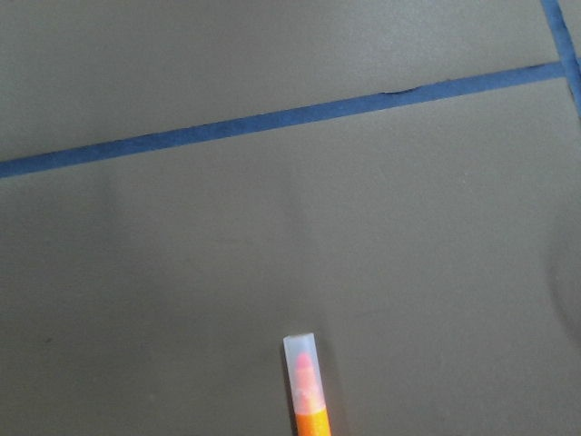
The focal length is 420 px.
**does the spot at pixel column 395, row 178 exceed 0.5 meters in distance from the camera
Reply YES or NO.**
NO

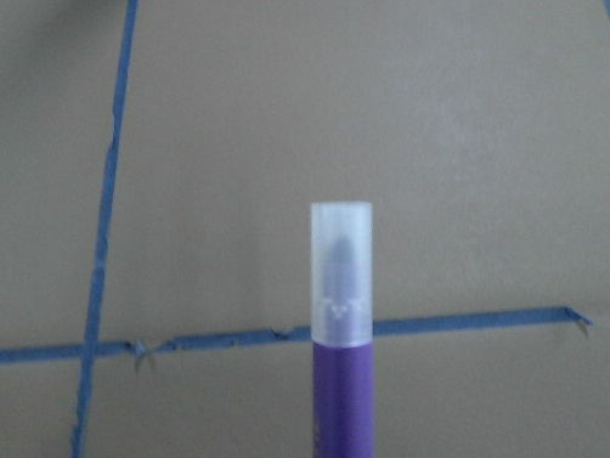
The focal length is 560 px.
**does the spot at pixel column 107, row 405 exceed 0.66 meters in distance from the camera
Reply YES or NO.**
NO

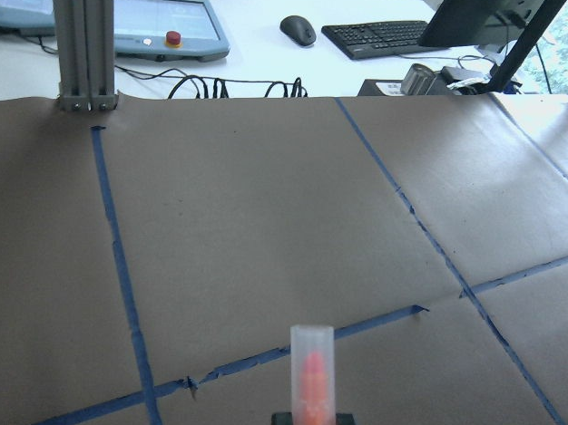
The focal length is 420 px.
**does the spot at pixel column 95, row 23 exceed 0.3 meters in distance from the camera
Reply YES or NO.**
YES

